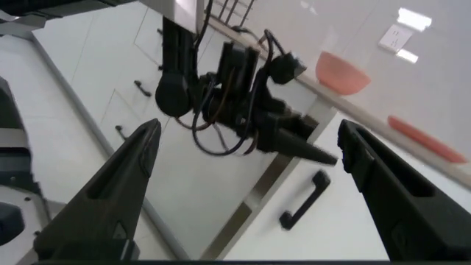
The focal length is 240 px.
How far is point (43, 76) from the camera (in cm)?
145.0
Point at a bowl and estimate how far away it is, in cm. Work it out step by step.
Pixel: (342, 72)
Edge pixels: (317, 63), (362, 89)
Size in the image = √((362 - 317)² + (89 - 63)²) = 52 px
Actual size ≈ 13.3 cm
Distance = focal length × actual size / size in the image = 240 × 13.3 / 52 = 61.4 cm
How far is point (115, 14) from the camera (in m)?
1.124
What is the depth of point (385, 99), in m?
0.987
